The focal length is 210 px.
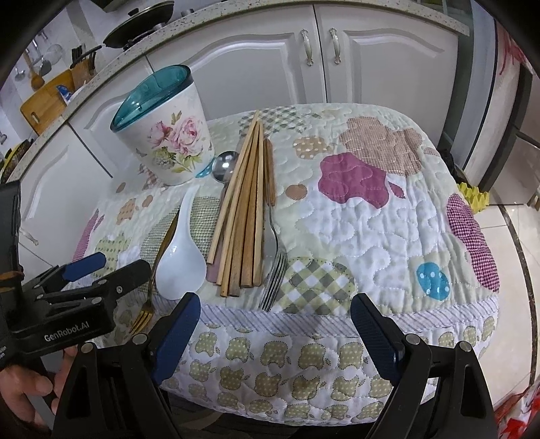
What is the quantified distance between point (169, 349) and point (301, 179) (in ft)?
0.62

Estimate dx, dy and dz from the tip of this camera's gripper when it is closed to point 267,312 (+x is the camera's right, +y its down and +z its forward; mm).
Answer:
(-4, 17, 19)

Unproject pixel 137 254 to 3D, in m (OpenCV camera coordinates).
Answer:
(-0.158, 0.017, 0.208)

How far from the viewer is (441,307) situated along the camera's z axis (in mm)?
115

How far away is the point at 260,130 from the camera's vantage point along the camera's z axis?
25.9cm

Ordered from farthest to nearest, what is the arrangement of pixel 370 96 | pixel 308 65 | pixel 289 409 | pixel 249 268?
pixel 370 96 > pixel 308 65 > pixel 249 268 > pixel 289 409

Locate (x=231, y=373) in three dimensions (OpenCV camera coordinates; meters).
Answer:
(-0.029, 0.098, 0.128)

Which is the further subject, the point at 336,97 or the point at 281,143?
the point at 336,97

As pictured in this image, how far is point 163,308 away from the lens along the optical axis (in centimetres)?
16.7

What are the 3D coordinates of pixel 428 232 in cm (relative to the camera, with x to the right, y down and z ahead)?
(14.0, -0.6, 14.7)

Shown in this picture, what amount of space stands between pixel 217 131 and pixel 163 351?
1.074ft

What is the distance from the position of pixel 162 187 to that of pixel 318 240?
0.744ft

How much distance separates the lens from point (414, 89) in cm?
38.2

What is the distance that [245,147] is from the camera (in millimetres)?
235

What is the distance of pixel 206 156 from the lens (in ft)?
0.82

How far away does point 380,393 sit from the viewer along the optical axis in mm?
99

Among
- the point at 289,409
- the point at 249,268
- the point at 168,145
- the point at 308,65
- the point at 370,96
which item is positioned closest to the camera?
the point at 289,409

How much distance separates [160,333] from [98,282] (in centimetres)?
7.5

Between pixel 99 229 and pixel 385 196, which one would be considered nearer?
pixel 385 196

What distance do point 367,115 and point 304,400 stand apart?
349 millimetres

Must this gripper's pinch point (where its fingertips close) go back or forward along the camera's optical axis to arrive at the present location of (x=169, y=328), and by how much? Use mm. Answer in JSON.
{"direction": "back", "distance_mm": 51}

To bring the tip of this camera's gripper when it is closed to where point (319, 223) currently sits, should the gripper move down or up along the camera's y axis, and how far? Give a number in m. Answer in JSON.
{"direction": "up", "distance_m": 0.050}

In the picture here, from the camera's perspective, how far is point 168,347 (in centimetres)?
7.2

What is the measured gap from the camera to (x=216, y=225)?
0.628ft

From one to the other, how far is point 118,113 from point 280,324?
0.32 metres

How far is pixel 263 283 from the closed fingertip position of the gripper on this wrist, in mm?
32

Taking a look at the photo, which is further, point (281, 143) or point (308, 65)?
point (308, 65)
